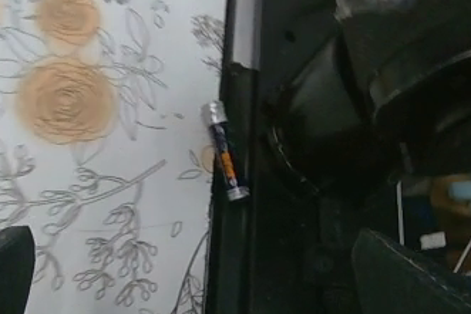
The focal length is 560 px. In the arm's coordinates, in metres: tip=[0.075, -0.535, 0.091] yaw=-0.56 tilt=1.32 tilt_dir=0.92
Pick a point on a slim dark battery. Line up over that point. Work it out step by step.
Slim dark battery: pixel (212, 112)
Going straight down, the gripper lands at: (141, 295)
Error right in the image ≈ 0.026 m
Error up in the image ≈ 0.080 m
Image right, in the arm's axes = (cos(yaw), sin(yaw)) = (cos(-0.56), sin(-0.56)) = (0.847, -0.531)
Image up, in the arm's axes = (-sin(yaw), cos(yaw)) = (0.531, 0.847)
Move = error right × image right + error up × image up = 0.026 × (0.847, -0.531) + 0.080 × (0.531, 0.847) = (0.065, 0.054) m
Target = tip + move = (0.075, -0.535) + (0.065, 0.054) = (0.140, -0.481) m
Distance to move = √(0.065² + 0.054²) = 0.085 m
Already lined up (within 0.02 m)? 0.085 ≥ 0.02, so no
